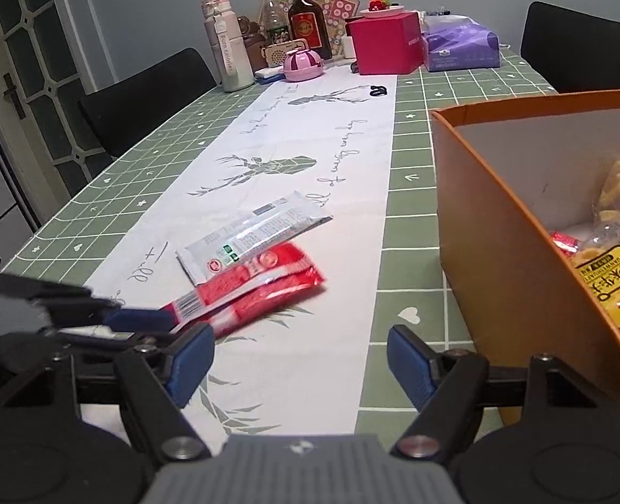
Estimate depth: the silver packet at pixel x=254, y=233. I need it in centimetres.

Somewhere near 36 cm.

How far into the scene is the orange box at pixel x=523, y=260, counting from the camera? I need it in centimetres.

14 cm or so.

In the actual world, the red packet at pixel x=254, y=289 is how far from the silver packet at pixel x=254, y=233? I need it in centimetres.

About 8 cm, straight-line.

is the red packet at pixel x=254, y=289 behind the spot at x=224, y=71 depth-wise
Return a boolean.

false

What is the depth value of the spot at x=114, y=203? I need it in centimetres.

Approximately 53 cm.

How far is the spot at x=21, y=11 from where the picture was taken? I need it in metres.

1.20 m.

